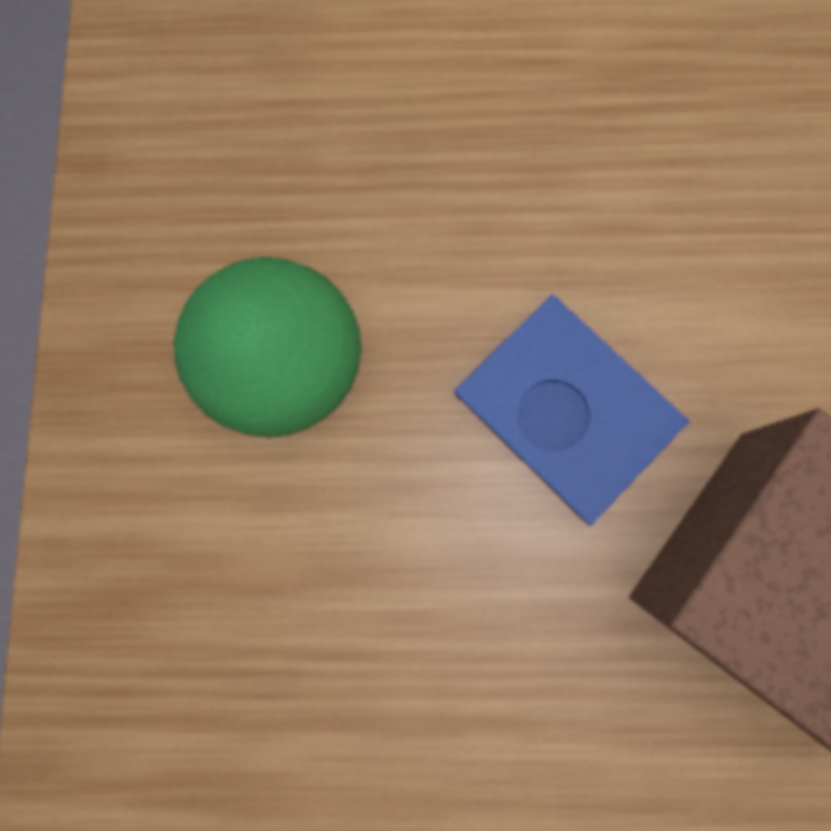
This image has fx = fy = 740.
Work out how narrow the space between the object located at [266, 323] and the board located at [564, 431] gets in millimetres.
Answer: 36
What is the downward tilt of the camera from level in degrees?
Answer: 80
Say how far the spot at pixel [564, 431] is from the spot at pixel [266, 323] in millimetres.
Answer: 114
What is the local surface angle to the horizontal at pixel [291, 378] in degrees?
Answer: 43
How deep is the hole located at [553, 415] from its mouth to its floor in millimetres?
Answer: 4
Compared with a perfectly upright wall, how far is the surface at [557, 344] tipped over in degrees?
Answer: 90
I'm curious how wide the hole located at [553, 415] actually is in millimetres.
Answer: 27
